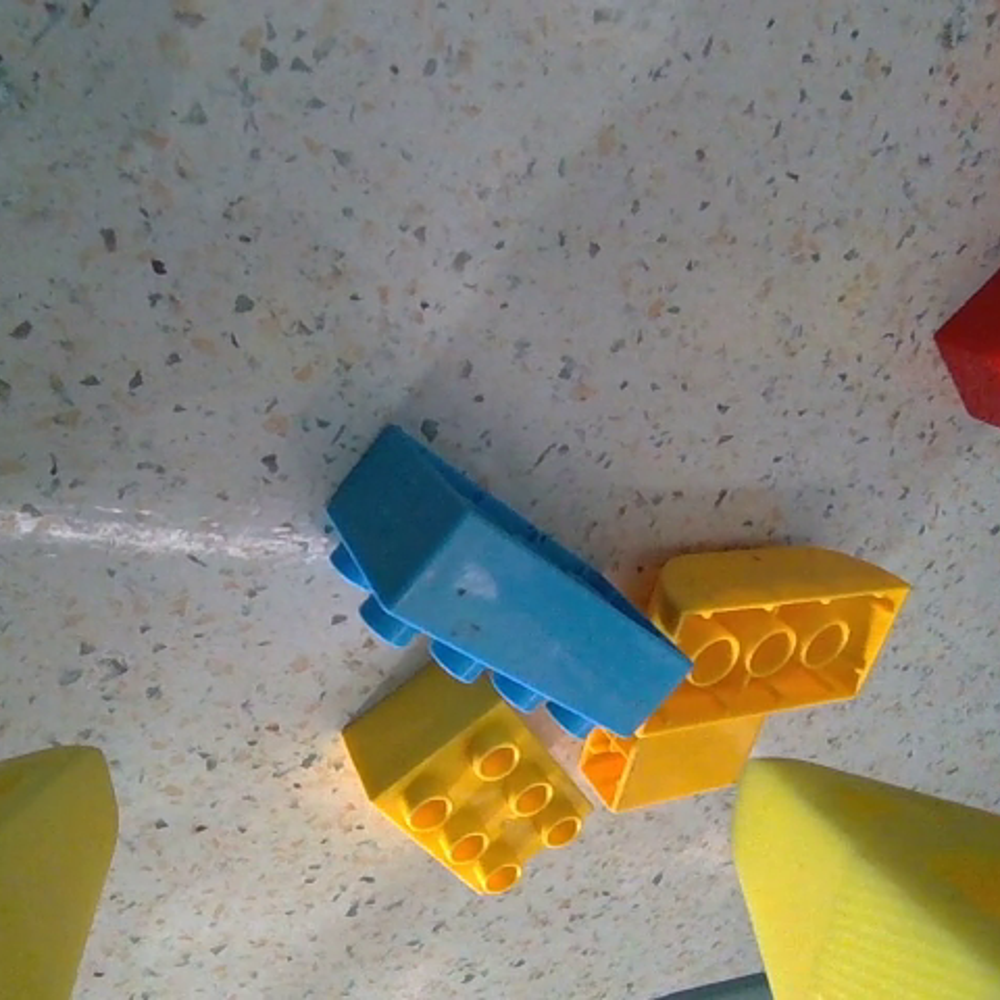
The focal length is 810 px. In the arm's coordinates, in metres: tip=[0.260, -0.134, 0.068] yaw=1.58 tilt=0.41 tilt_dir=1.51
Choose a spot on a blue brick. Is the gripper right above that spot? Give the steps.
Blue brick: pixel (498, 601)
Spot straight below the gripper: (289, 548)
Offset right in the picture ≈ 0.024 m
Offset up in the picture ≈ 0.004 m
Picture right, in the arm's axes = (cos(yaw), sin(yaw)) = (cos(1.58), sin(1.58)) = (-0.009, 1.000)
Picture up, in the arm's axes = (-sin(yaw), cos(yaw)) = (-1.000, -0.009)
Move = offset right · picture right + offset up · picture up = 0.024 · (-0.009, 1.000) + 0.004 · (-1.000, -0.009) = (-0.004, 0.024) m
Target = tip + move = (0.260, -0.134) + (-0.004, 0.024) = (0.256, -0.110) m
Distance to move = √((-0.004)² + 0.024²) = 0.024 m
Lined up (within 0.02 m)? 0.024 ≥ 0.02, so no
